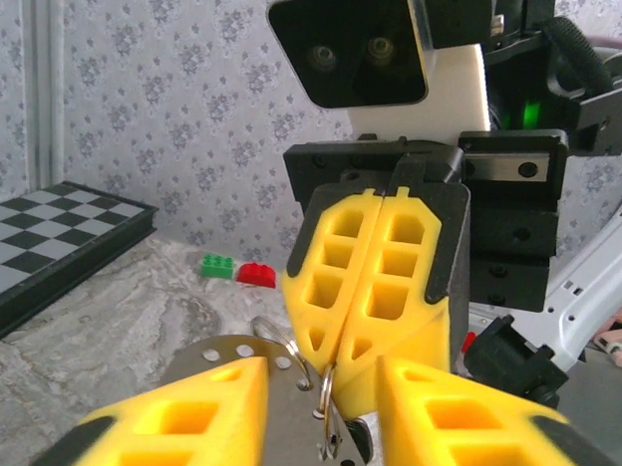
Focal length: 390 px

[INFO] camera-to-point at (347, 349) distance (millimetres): 104
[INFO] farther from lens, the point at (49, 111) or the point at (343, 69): point at (49, 111)
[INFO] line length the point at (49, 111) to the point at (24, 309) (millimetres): 424
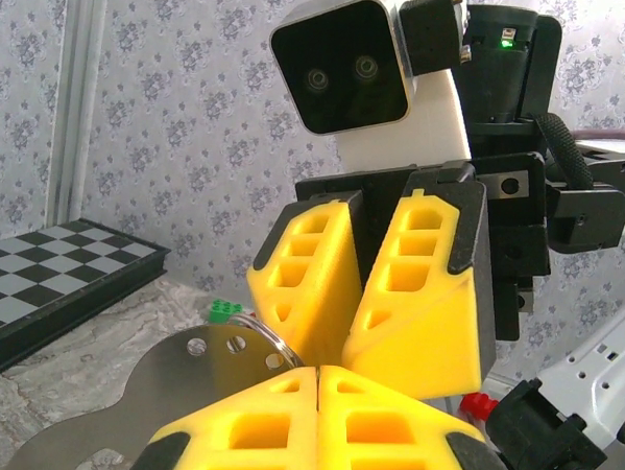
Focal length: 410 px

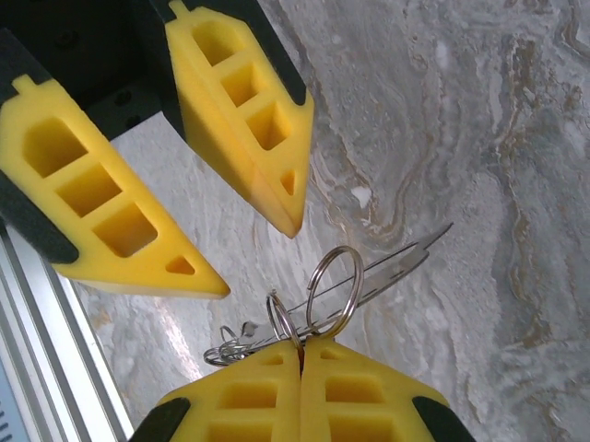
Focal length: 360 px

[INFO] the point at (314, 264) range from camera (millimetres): 344
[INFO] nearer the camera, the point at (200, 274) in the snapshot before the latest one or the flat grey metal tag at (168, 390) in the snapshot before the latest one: flat grey metal tag at (168, 390) in the snapshot before the latest one
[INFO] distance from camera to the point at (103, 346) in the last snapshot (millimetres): 340
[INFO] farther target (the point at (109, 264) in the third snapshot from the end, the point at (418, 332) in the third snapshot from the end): point at (109, 264) in the third snapshot from the end
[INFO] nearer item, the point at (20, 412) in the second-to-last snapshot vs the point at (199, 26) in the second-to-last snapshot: point at (20, 412) in the second-to-last snapshot
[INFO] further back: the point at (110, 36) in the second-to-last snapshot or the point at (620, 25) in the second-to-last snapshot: point at (110, 36) in the second-to-last snapshot
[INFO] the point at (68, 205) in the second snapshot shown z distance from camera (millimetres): 767
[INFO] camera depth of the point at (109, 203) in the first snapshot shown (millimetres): 652
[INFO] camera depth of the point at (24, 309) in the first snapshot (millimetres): 431
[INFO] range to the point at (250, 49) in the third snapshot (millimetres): 95
